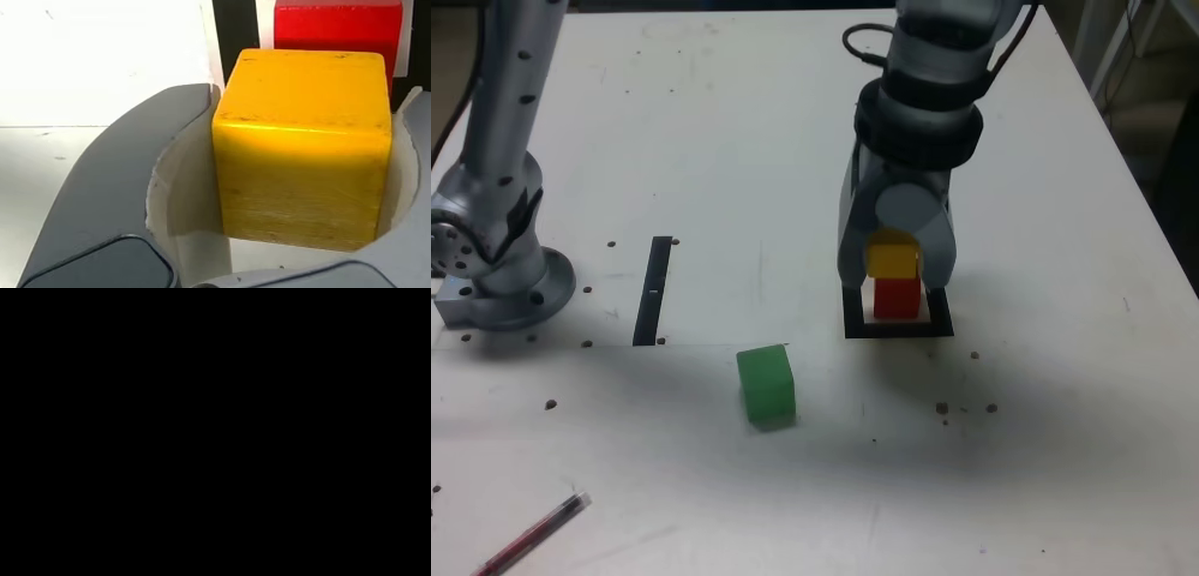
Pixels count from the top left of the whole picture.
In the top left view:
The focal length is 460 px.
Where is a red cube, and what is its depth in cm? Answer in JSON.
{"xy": [338, 19], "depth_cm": 14.4}
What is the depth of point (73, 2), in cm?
20.4
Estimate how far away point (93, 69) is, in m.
0.221
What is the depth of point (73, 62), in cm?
22.2
